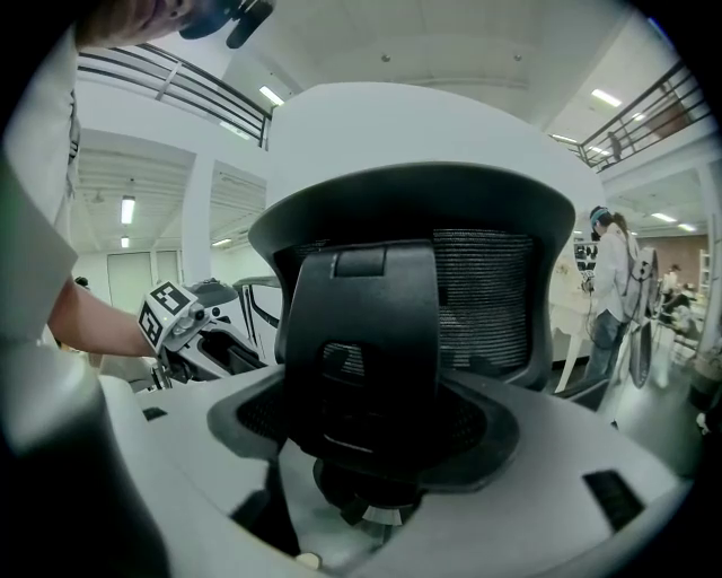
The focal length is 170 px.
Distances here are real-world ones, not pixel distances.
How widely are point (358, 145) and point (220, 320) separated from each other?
178.8 cm

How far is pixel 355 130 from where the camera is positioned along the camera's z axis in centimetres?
132.5

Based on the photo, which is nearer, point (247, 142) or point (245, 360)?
point (245, 360)

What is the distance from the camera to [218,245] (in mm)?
4984

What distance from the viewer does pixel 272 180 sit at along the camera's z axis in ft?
6.13

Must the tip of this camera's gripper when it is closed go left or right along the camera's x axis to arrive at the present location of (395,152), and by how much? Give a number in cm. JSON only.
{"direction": "right", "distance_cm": 29.5}

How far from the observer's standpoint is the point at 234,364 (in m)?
0.23

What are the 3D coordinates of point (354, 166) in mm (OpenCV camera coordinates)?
(-63, -1087, 1374)

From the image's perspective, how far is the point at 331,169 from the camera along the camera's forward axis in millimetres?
1476

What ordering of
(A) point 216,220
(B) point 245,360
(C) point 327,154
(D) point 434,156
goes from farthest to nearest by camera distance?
(A) point 216,220
(C) point 327,154
(D) point 434,156
(B) point 245,360

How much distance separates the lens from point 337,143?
4.641ft

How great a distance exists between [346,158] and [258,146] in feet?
5.35

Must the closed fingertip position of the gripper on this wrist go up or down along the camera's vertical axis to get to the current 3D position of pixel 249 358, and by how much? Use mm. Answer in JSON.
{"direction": "down", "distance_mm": 65}

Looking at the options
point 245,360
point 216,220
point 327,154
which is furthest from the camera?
point 216,220

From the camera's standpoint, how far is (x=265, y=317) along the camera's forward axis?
4.317 feet

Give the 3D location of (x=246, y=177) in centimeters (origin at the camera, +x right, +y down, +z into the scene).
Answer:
(-146.6, -136.9, 171.0)

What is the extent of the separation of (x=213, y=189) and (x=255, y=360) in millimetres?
3108

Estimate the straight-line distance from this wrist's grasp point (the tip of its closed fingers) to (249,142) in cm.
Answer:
275.7

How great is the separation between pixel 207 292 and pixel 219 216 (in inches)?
145.31

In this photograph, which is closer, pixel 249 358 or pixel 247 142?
pixel 249 358

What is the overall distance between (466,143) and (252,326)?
242.0cm

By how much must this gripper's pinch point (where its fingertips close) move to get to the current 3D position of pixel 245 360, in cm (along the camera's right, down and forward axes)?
(-17.6, 6.6, 11.8)

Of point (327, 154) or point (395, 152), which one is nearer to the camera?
point (395, 152)

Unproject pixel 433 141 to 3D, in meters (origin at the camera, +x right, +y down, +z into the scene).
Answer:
(0.607, -1.209, 1.117)

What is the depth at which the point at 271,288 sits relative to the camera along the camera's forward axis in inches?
52.10

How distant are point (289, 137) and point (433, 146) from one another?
1.79 metres

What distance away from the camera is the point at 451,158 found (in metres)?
1.10
